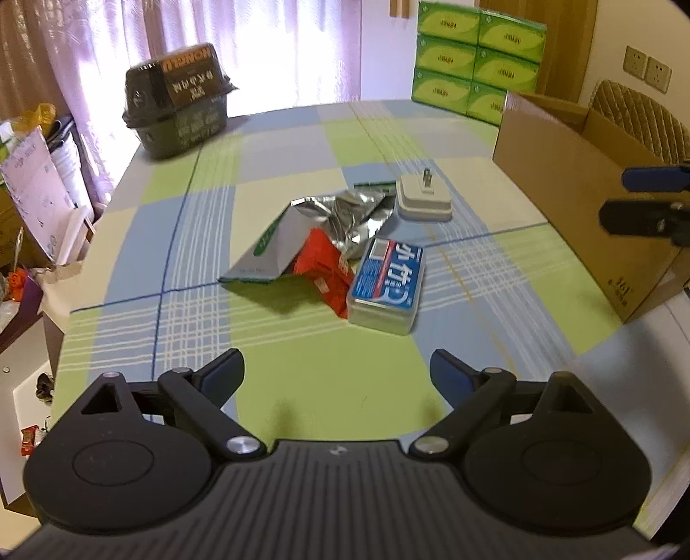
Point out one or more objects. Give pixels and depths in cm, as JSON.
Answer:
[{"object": "dark green lidded tub", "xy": [181, 104], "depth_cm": 39.9}, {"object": "white plug adapter", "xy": [424, 200], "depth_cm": 33.6}, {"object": "checked tablecloth", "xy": [302, 358], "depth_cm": 24.3}, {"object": "open cardboard box", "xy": [574, 190], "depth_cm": 30.1}, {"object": "red packet", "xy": [321, 269], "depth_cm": 24.9}, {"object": "silver foil bag", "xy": [332, 220], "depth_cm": 30.0}]

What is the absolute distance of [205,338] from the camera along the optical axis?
252 mm

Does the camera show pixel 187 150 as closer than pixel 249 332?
No

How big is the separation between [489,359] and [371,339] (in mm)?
101

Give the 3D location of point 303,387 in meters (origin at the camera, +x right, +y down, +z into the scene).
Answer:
(-0.026, 0.082, 0.227)

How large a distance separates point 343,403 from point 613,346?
0.901 feet

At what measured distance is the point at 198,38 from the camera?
38.02 inches

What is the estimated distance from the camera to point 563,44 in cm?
58.2

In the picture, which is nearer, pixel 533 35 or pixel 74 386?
pixel 74 386

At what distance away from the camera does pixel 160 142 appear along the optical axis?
16.82 inches

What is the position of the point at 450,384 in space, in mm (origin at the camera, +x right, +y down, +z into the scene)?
(42, 42, 114)

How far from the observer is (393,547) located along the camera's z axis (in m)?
0.04

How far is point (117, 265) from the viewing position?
0.31 m

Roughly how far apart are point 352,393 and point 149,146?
48.1 centimetres

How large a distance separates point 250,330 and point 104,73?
141.0cm

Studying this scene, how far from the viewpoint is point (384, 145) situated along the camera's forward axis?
477mm

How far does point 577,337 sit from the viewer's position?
0.805ft

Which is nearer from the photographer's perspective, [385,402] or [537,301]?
[385,402]
